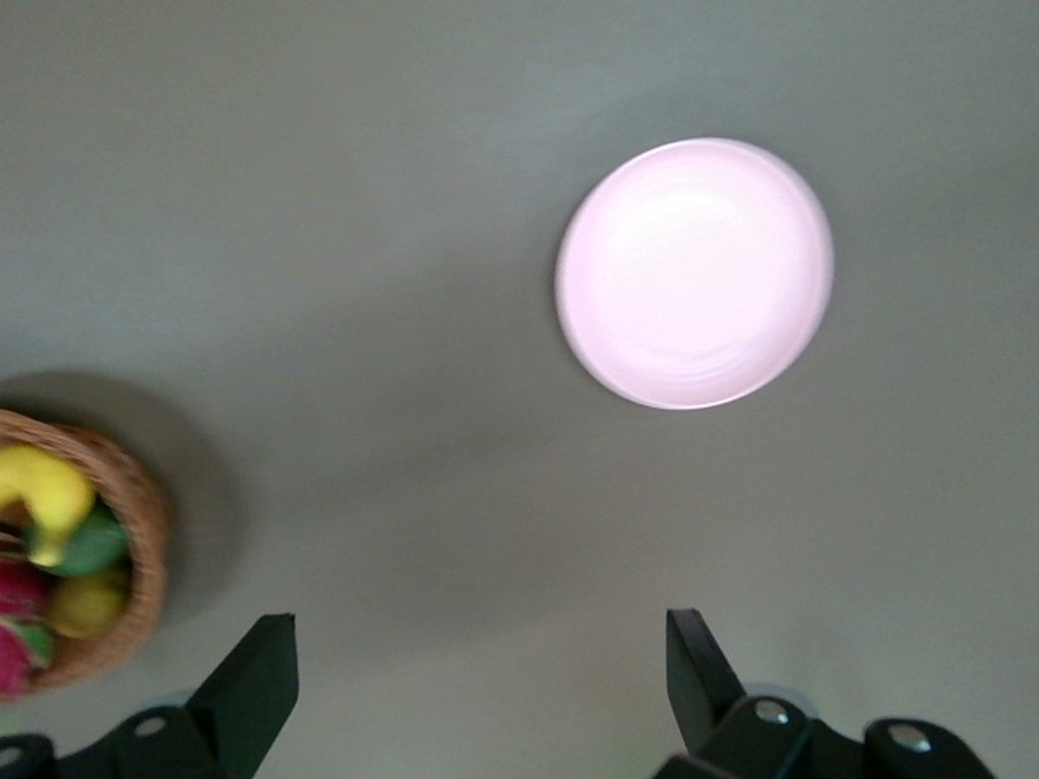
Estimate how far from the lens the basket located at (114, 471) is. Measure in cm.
Depth: 46.3 cm.
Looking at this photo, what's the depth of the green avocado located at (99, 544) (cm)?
46.3 cm or so.
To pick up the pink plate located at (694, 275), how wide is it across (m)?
Somewhere near 0.204 m.
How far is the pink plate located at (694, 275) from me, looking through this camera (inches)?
18.8 in or so.
